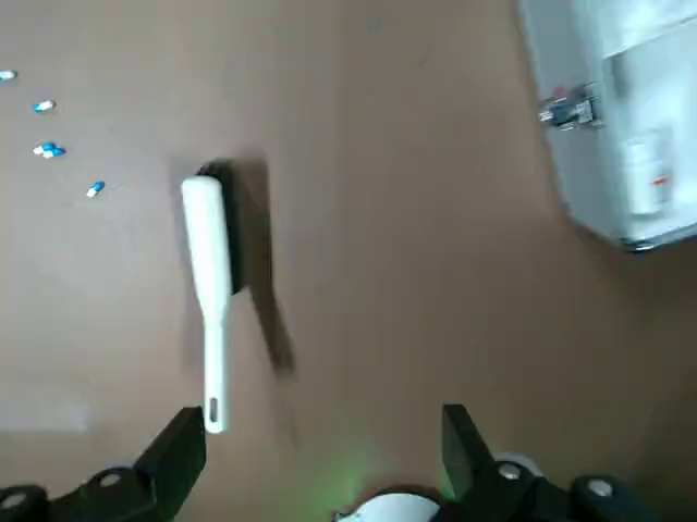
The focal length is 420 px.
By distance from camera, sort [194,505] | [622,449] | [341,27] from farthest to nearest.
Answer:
[194,505]
[622,449]
[341,27]

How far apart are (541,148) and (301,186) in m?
0.252

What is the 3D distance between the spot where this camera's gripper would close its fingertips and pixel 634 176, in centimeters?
31.5

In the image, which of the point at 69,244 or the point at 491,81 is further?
the point at 69,244

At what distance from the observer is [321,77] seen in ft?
1.364

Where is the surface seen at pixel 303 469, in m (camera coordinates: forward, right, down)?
(0.588, -0.065, 0.290)

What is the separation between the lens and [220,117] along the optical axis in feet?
1.425

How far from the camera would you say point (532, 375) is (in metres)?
0.518

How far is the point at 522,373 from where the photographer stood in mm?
517

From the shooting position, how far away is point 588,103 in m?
0.309

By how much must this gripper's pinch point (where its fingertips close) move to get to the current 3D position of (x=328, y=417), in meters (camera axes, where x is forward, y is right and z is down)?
(0.399, -0.020, 0.149)

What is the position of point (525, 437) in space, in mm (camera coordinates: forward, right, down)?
(550, 230, 230)

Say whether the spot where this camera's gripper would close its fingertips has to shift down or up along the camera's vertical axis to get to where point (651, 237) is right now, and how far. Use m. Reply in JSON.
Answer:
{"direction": "up", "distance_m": 0.075}

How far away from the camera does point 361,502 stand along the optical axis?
60.4cm

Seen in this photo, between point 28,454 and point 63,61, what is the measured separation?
543 mm

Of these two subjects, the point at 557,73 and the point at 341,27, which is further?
the point at 341,27

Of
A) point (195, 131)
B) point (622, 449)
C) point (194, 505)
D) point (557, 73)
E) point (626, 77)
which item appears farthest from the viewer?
point (194, 505)

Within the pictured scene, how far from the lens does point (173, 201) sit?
1.534ft

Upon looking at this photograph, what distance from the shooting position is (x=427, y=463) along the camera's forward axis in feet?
1.879

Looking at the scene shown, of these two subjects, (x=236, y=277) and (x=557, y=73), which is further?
(x=236, y=277)

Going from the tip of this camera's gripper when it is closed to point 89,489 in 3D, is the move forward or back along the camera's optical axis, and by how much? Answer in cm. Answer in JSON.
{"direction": "back", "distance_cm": 6.1}

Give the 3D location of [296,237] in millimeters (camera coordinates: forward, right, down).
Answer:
(473, -59, -28)

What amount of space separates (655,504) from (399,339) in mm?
437

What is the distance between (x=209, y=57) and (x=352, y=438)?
48.7 centimetres

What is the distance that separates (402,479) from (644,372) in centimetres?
33.9

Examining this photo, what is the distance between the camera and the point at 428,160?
0.438 m

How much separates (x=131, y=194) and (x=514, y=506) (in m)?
0.488
